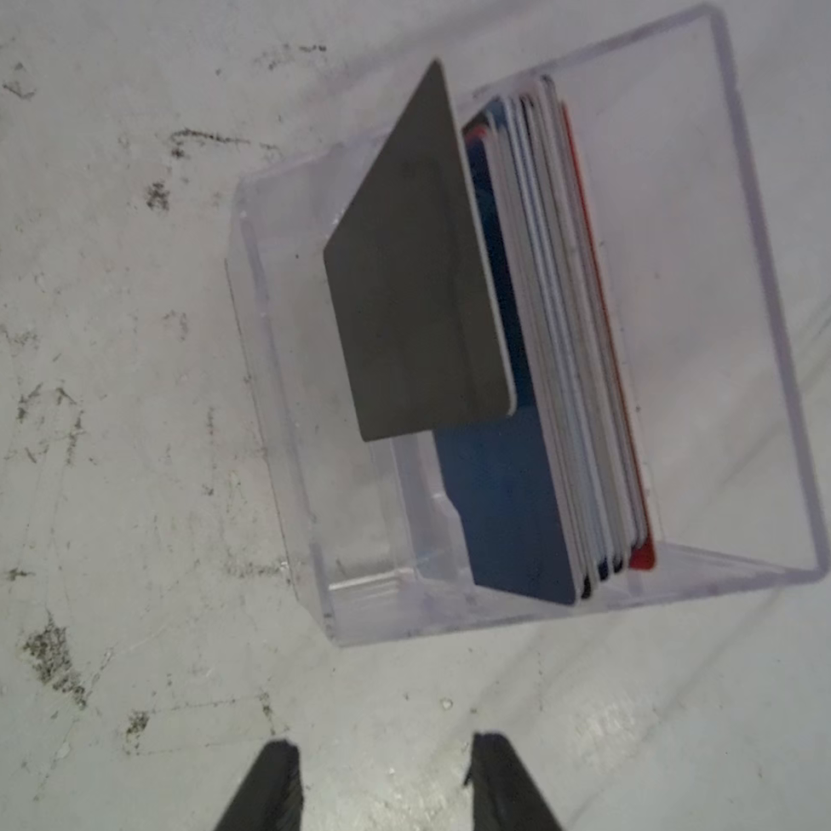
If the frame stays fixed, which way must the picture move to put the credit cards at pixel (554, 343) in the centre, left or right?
left

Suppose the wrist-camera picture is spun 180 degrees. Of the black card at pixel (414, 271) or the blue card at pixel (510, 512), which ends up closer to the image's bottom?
the black card

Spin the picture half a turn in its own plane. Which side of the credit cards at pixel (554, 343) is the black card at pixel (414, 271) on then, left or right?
right

